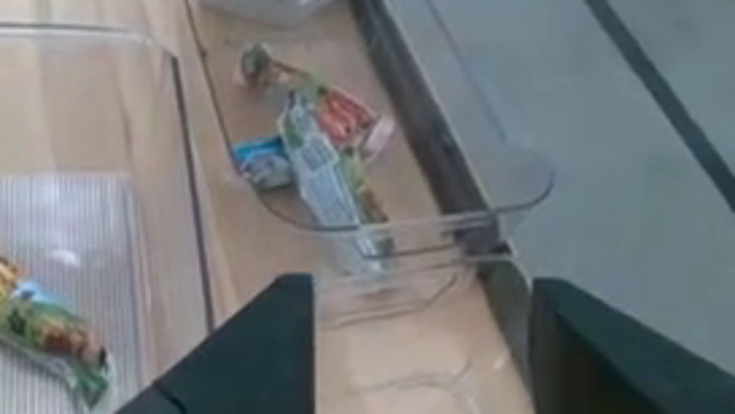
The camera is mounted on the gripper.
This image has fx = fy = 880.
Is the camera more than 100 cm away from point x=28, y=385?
No

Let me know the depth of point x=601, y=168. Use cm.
209.3 cm

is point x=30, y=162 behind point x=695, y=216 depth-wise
No

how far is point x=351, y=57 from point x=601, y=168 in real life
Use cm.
152.9 cm

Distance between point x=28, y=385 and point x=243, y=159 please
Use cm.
19.3 cm

